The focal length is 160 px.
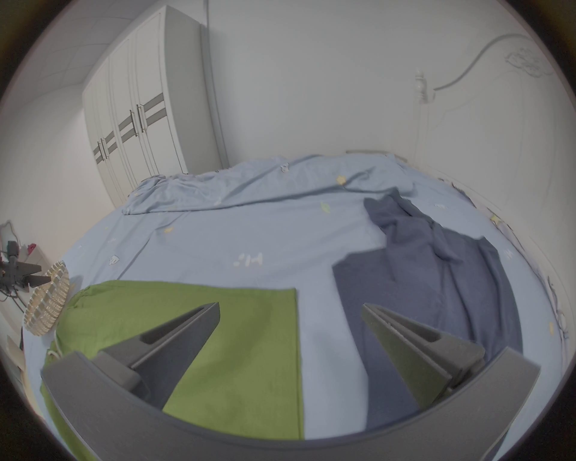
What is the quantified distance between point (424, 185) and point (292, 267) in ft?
1.975

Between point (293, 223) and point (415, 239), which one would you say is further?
point (293, 223)

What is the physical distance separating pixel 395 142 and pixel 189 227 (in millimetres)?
1431

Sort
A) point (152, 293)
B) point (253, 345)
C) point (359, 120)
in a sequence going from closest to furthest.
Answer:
point (253, 345), point (152, 293), point (359, 120)

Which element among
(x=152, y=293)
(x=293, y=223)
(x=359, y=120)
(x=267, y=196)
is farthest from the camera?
(x=359, y=120)

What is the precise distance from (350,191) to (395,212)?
6.76 inches

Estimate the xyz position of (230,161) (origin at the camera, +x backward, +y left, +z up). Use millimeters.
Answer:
(-1414, 565, 688)

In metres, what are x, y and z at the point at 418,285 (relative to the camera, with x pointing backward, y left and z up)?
(-0.165, -0.177, -0.074)

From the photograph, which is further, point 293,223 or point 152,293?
point 293,223

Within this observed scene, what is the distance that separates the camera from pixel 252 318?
169 millimetres

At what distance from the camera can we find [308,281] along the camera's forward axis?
8.50 inches

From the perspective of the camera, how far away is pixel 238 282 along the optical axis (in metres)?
0.225

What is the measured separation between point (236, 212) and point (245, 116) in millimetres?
1218

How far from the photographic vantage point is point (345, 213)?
35.8cm

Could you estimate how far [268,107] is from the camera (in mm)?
1092

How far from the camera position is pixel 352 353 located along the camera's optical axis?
5.12 inches

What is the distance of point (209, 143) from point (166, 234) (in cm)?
120.8

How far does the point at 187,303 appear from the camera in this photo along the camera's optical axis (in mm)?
183

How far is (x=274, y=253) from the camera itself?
0.271 metres

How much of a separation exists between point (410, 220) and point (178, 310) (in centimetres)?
40.9

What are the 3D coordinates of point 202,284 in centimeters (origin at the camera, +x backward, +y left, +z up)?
(-21.9, 13.3, -8.5)

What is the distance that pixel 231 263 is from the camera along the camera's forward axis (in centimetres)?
25.9

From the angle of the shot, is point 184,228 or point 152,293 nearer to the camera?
point 152,293
